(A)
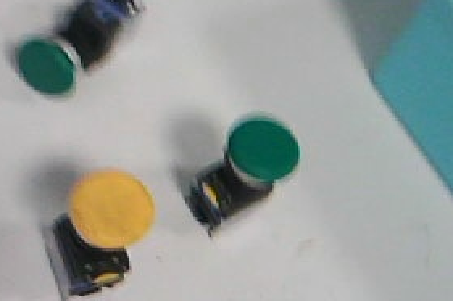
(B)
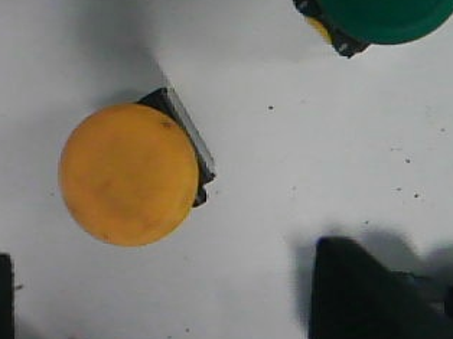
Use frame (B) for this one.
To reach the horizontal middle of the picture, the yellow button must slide right.
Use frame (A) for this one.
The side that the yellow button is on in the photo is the left.
